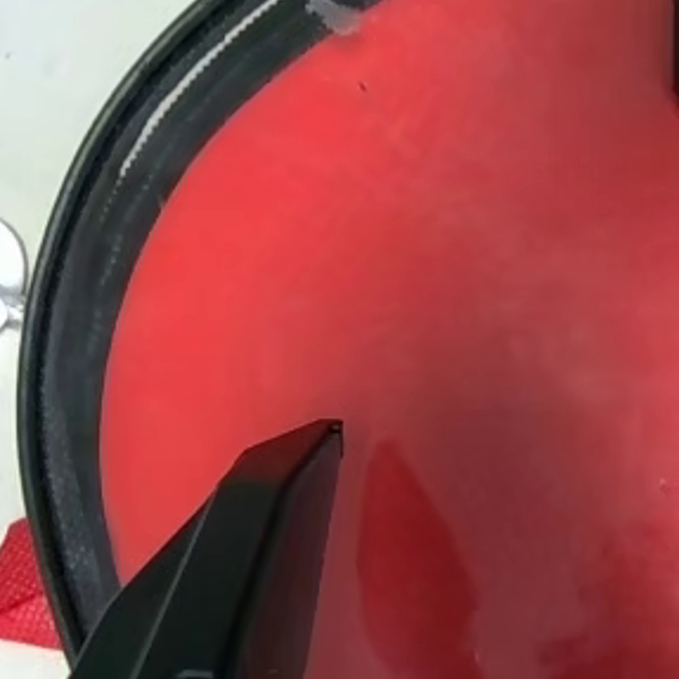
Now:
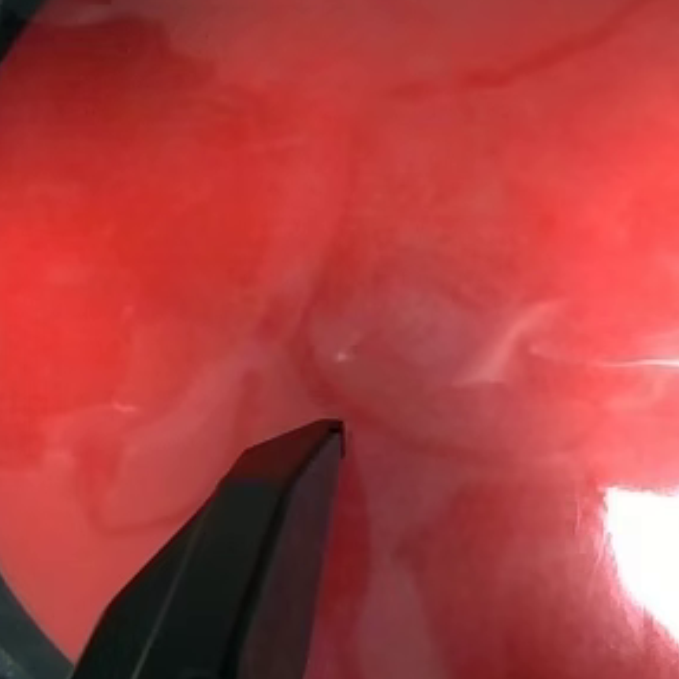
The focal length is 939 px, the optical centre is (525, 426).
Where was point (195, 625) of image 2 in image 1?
on the gripper
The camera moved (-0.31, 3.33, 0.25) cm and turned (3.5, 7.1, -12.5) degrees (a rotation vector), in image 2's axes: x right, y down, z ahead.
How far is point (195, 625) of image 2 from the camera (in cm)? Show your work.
In image 1: it moves with the camera, so can't triangulate
Depth by eye ≈ 8.9 cm
